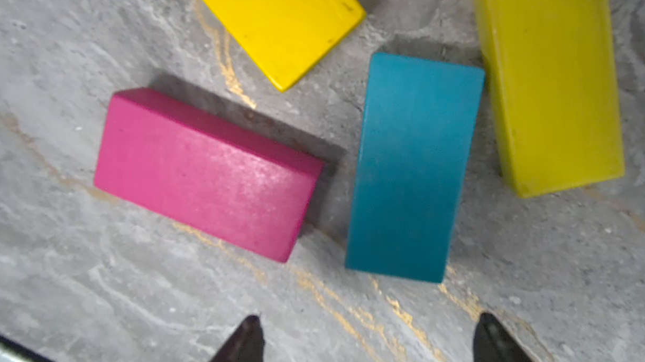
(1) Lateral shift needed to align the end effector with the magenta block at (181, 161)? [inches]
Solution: 2.2 inches to the left
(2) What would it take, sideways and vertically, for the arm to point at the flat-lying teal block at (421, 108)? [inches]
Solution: 0.5 inches to the right / 2.0 inches up
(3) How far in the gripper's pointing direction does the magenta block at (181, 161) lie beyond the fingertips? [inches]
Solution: About 1.0 inches
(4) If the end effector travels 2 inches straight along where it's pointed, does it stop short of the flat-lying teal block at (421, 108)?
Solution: No
